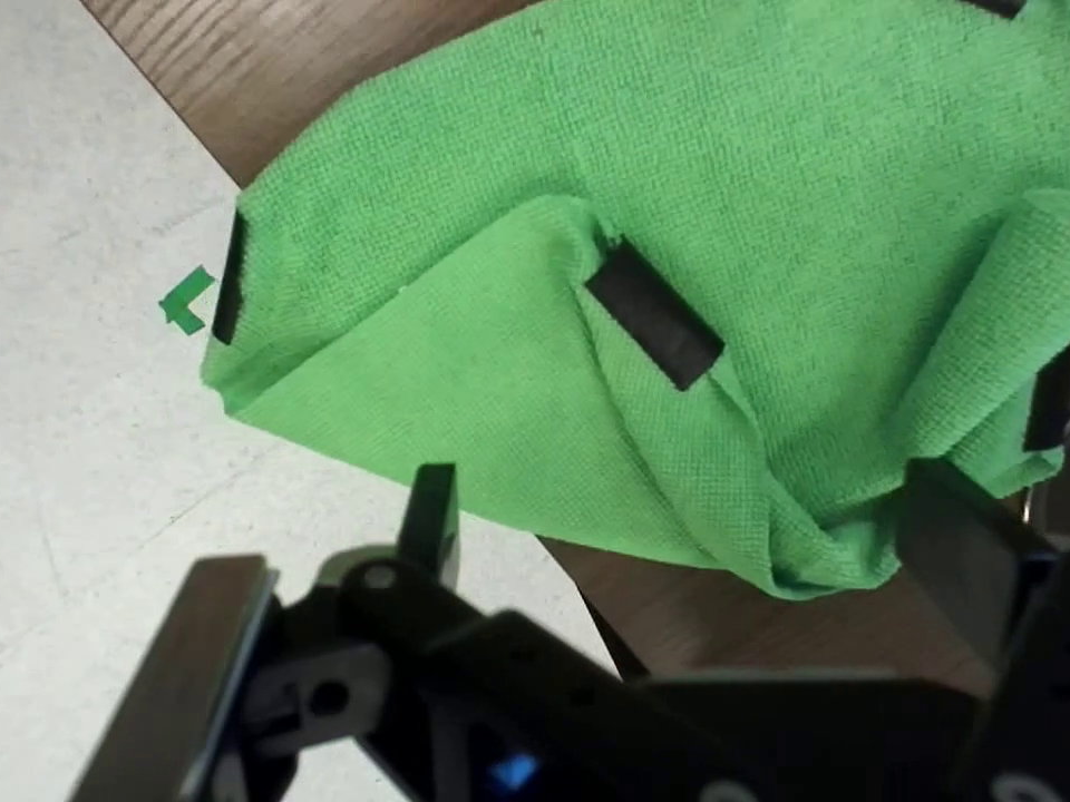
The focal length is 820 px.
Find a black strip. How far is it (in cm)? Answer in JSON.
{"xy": [626, 285], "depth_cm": 24.6}
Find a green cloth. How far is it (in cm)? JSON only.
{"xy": [829, 152], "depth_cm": 24.1}
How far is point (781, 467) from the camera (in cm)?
27.7
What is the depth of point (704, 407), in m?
0.258
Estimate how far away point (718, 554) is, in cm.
27.1
